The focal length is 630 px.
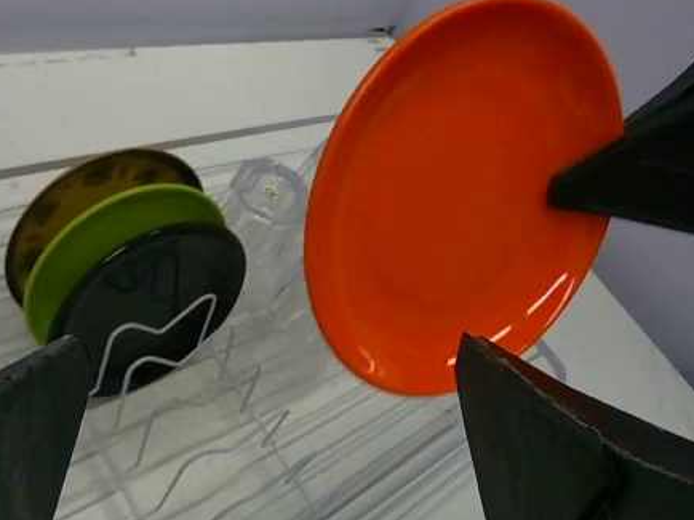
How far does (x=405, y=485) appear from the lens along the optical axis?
513 mm

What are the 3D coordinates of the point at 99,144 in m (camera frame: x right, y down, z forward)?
(-0.232, -0.108, 0.571)

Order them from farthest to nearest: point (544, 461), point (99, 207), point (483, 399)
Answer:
point (99, 207) > point (483, 399) > point (544, 461)

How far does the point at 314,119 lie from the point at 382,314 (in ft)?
1.758

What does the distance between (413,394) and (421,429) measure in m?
0.330

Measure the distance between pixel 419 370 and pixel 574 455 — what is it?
0.157m

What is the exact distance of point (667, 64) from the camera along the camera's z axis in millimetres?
777

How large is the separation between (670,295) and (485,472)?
80.7 centimetres

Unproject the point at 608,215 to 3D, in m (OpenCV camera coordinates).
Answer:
(0.108, -0.018, 0.267)

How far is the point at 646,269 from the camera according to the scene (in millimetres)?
847

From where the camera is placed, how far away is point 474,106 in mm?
234

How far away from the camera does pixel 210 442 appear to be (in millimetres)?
454

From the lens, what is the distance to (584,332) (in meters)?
0.759

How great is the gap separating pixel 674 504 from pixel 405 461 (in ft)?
1.566

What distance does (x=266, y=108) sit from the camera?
0.722 metres

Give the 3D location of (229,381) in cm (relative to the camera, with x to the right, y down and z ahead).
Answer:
(-9.4, 9.7, 49.0)

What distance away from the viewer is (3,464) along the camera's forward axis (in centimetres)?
10.1

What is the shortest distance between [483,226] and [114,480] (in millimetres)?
303

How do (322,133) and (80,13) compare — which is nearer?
(80,13)

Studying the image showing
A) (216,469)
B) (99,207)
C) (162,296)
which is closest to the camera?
(99,207)

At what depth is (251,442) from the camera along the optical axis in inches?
18.50

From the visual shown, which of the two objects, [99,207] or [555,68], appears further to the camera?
[99,207]

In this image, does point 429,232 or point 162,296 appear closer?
point 429,232
